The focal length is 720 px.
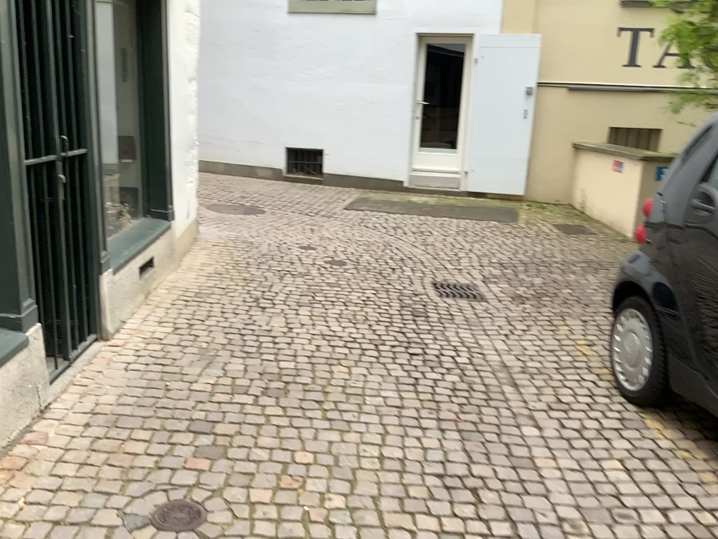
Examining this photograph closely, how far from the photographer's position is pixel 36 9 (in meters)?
3.04

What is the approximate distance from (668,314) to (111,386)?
2759mm

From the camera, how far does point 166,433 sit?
10.3 ft

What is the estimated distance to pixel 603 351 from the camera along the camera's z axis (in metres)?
4.74

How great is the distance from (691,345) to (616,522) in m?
1.04

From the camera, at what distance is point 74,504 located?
8.29 feet

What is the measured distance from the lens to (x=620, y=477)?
3.11 m

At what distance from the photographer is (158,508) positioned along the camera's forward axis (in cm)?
256

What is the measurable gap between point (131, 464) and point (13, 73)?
5.28 feet

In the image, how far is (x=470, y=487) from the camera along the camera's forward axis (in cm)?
294

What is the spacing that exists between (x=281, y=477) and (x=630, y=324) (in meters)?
2.04

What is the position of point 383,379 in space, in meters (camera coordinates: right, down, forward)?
(0.13, 0.61, 4.04)

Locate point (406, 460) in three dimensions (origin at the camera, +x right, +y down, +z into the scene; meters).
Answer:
(0.21, 0.82, 3.12)

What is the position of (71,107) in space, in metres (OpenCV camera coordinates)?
(-1.38, -0.77, 3.44)

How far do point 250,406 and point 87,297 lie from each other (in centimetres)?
107

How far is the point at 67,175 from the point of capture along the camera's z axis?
349 cm

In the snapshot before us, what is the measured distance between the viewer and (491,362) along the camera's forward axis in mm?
4482

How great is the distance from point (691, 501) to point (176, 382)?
7.96 feet
